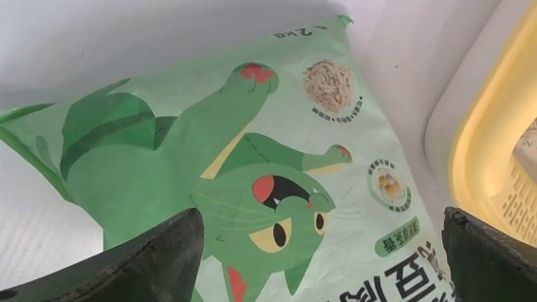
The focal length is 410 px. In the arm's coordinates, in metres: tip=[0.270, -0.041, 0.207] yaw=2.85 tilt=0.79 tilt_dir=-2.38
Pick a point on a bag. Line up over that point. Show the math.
Bag: pixel (245, 136)
Spot straight below the gripper: (248, 166)
Offset right in the picture ≈ 0.001 m
Offset up in the picture ≈ 0.017 m
Picture right, in the arm's axes = (cos(yaw), sin(yaw)) = (cos(2.85), sin(2.85)) = (-0.958, 0.287)
Picture up, in the arm's axes = (-sin(yaw), cos(yaw)) = (-0.287, -0.958)
Move = offset right × picture right + offset up × picture up = 0.001 × (-0.958, 0.287) + 0.017 × (-0.287, -0.958) = (-0.006, -0.016) m
New position = tip + move = (0.270, -0.041) + (-0.006, -0.016) = (0.264, -0.057) m
Length of the move = √((-0.006)² + (-0.016)²) = 0.017 m
Lined up already (within 0.02 m)? 0.017 < 0.02, so yes
